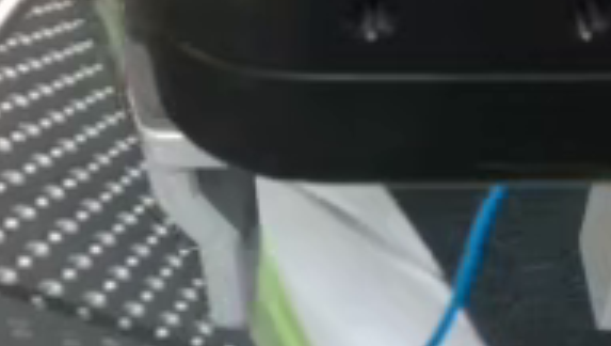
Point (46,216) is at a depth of three hundred ninety-three millimetres.
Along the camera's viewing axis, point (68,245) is three hundred eighty-nine millimetres out.
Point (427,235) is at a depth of eight hundred twenty-seven millimetres.
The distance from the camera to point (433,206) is eight hundred forty-five millimetres.
